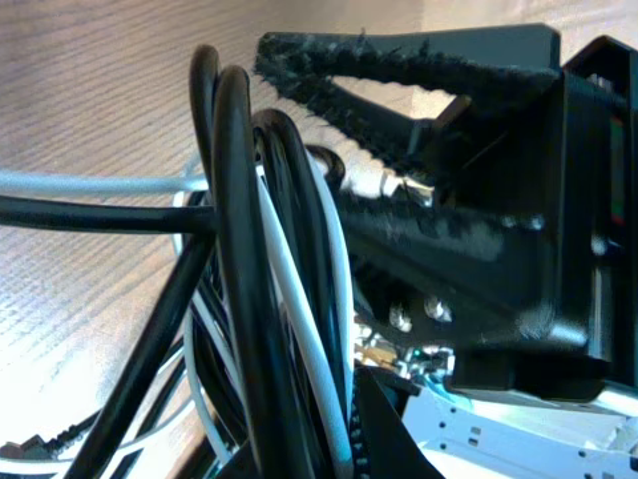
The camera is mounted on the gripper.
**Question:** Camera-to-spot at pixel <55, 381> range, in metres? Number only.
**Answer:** 0.236

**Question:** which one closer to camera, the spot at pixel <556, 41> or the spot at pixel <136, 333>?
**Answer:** spot at pixel <556, 41>

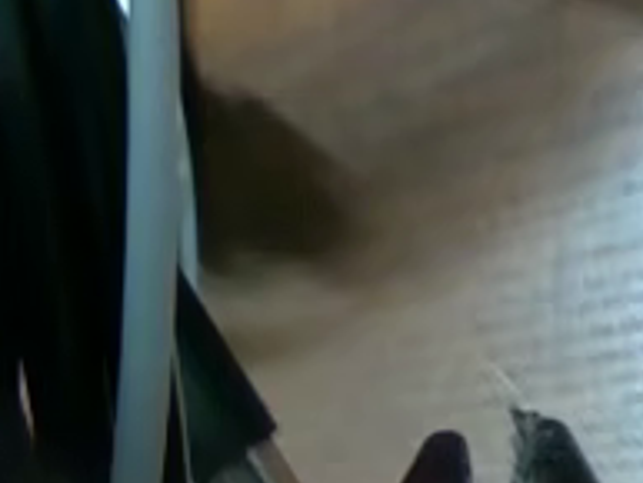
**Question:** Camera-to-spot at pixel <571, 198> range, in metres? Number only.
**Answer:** 0.139

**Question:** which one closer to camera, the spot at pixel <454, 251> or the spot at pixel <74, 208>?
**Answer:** spot at pixel <74, 208>

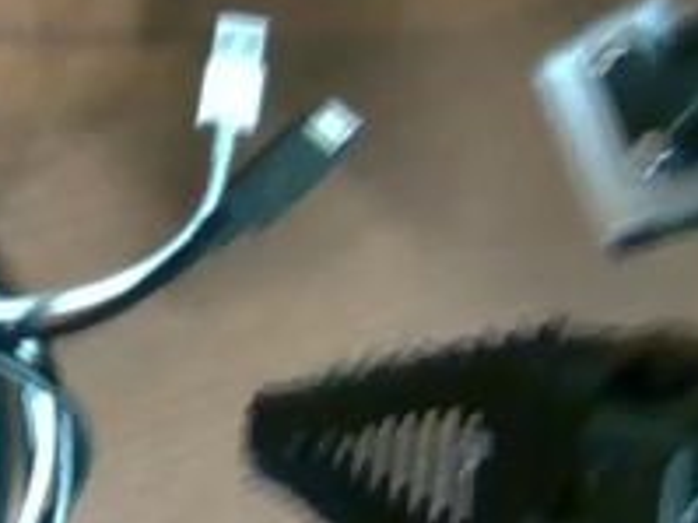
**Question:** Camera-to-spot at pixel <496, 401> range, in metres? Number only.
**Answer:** 0.218

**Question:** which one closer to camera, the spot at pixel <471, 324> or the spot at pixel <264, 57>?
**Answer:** spot at pixel <264, 57>

